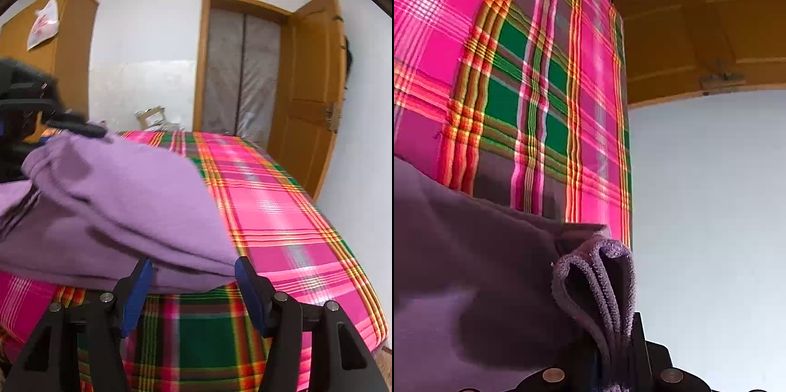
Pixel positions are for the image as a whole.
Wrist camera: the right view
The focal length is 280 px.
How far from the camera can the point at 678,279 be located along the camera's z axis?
46.50 inches

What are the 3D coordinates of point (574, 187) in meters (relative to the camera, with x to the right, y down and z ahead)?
(-0.016, -0.009, 0.297)

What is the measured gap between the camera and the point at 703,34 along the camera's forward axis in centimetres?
112.2

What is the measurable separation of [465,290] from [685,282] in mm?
1185

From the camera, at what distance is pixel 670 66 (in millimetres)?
1149

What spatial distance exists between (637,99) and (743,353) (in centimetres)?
123.5

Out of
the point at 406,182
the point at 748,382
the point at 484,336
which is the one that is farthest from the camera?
the point at 748,382

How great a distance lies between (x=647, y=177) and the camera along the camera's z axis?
1339 millimetres

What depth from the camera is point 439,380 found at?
4.26 inches

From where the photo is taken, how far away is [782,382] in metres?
0.856

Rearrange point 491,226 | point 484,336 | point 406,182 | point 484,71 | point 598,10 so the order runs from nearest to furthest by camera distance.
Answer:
point 406,182
point 484,336
point 491,226
point 484,71
point 598,10

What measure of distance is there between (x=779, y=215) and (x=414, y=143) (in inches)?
50.19

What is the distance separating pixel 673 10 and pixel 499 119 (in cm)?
150.3

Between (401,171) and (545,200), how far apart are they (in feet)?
0.476

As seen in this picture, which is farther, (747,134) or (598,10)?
(747,134)

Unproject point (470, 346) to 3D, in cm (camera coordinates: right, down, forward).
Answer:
(-7.0, 8.0, 13.1)

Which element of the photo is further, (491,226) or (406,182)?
(491,226)

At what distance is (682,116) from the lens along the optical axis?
129.7 cm

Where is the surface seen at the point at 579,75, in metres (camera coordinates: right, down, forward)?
(-0.016, -0.158, 0.345)

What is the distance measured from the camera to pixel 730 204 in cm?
113.1

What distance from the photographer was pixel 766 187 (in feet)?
3.499

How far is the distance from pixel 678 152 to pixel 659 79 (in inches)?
14.07

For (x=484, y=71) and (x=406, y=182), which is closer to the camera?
(x=406, y=182)
